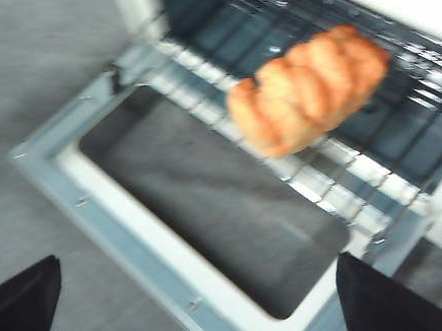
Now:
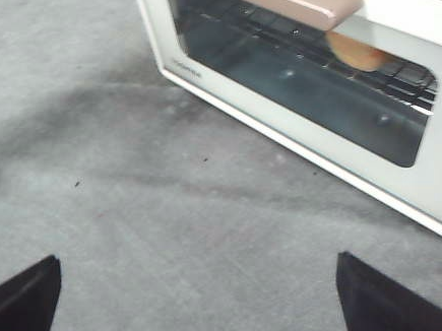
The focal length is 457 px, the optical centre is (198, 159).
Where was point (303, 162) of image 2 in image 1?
hidden
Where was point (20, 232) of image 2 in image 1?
[4, 220]
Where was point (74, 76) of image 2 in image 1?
[50, 46]
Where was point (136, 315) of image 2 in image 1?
[124, 307]
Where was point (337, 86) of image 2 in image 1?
hidden
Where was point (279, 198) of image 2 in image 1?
[264, 187]
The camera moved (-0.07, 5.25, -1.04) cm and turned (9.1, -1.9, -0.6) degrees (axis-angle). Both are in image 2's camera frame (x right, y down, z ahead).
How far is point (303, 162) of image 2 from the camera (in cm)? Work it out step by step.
In image 1: hidden, so can't triangulate
Depth by eye ≈ 40.6 cm
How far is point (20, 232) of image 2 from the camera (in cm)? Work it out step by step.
In image 1: (4, 220)
Lens distortion: small
Corrected for the turn = (4, 220) rotated by (-9.1, 1.9, 0.6) degrees = (14, 293)
Disparity in y = 293 - 232 = 61 px
Pixels from centre = 293 - 159 = 134 px
Depth = (focal length × move down - pixels from centre × move ahead) / disparity = (457 × 5.25 - 134 × (-1.04)) / 61 = (2399.25 - (-139.36)) / 61 = 2538.61 / 61 = 41.6 cm
